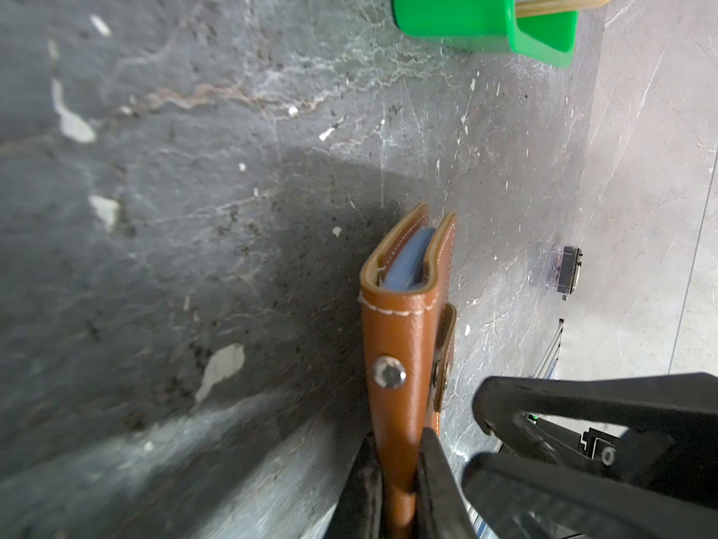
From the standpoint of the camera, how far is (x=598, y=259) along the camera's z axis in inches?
22.43

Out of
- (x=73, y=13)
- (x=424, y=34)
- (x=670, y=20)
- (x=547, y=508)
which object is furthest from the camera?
(x=670, y=20)

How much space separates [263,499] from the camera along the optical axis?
0.332 feet

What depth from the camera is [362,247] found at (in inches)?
4.53

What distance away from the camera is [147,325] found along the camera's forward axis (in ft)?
0.232

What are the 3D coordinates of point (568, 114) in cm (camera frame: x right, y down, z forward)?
(23.7, -16.3, 35.3)

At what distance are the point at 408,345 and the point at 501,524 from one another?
0.062 m

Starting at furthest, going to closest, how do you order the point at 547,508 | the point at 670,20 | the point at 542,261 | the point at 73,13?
the point at 670,20 > the point at 542,261 > the point at 547,508 > the point at 73,13

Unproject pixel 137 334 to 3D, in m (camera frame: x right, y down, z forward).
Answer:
(-0.041, 0.011, 0.070)

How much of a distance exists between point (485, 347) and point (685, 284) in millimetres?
509

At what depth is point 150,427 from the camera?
0.244 ft

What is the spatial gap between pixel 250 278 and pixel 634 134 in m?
0.678

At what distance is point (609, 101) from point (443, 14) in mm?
619

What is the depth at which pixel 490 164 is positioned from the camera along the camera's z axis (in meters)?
0.192

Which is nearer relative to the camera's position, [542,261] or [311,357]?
[311,357]

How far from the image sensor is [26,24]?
0.052 m

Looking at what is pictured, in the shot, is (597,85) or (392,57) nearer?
(392,57)

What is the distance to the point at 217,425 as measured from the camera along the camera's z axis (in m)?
0.086

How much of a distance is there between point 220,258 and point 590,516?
0.331 ft

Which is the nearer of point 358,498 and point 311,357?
point 358,498

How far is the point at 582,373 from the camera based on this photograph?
62.5cm

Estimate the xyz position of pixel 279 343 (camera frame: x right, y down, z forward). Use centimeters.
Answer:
(-2.1, 1.8, 9.5)
